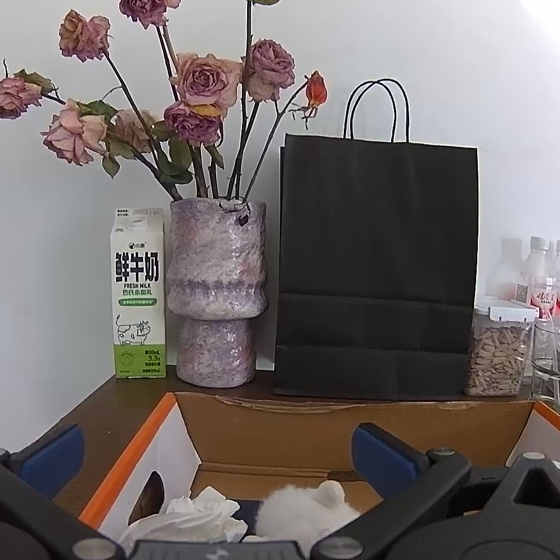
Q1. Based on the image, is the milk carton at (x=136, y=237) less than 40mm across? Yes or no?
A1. No.

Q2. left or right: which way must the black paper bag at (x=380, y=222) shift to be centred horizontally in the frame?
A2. Left.

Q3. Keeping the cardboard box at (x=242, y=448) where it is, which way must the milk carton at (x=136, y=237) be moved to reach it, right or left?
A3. Right.

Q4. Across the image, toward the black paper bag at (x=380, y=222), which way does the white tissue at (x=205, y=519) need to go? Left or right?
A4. Right.

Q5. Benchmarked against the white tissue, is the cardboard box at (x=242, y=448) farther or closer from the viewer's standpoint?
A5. Farther.

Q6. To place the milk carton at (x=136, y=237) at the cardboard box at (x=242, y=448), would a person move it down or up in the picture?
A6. Down.

